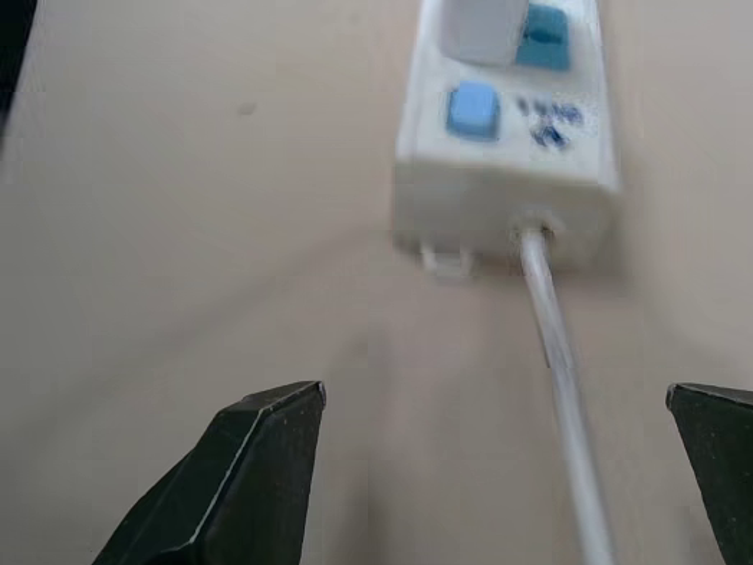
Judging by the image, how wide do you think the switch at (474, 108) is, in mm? 13
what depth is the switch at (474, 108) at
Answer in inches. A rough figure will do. 6
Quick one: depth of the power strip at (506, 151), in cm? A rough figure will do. 15
